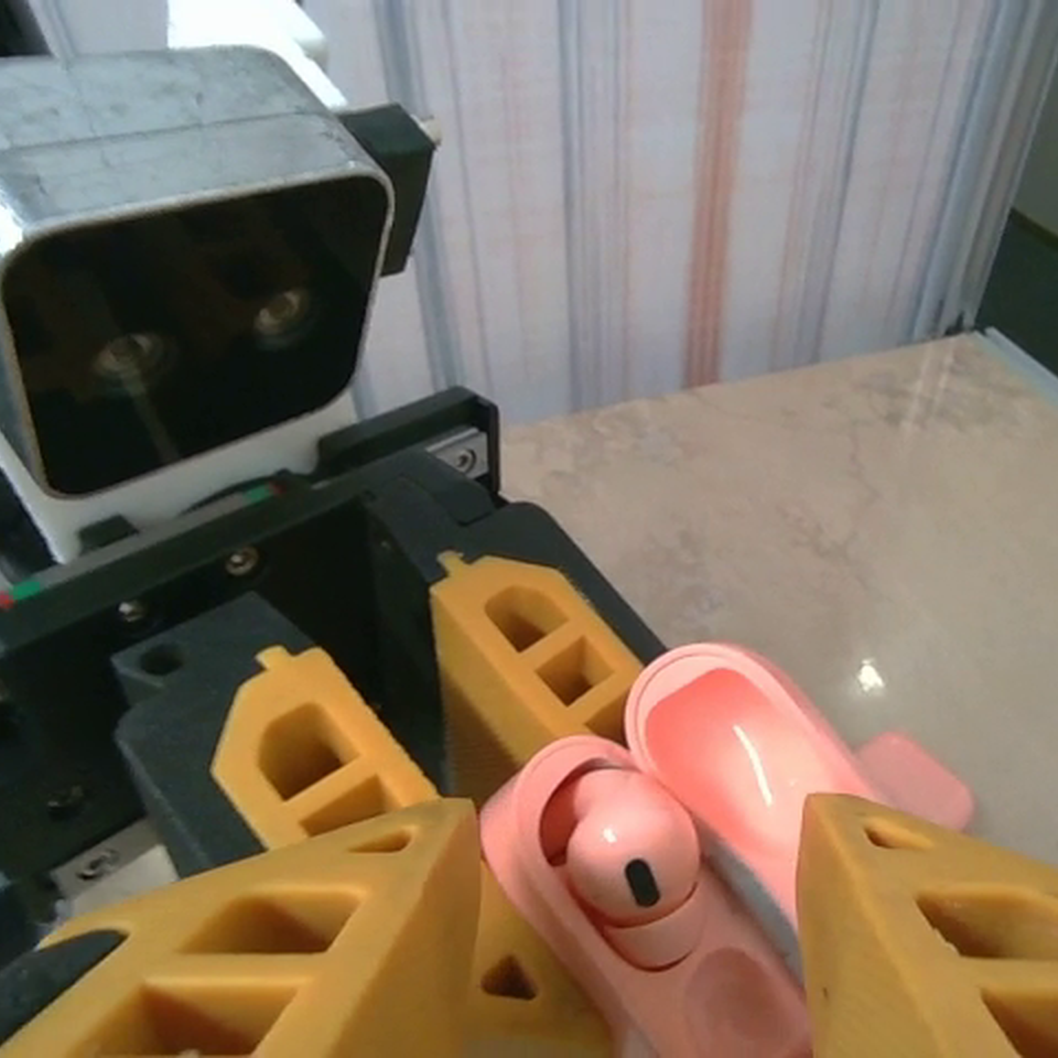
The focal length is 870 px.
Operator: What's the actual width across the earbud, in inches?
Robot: 0.6
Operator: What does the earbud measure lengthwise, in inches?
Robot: 0.9
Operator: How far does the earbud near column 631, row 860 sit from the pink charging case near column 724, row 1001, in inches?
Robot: 0.9
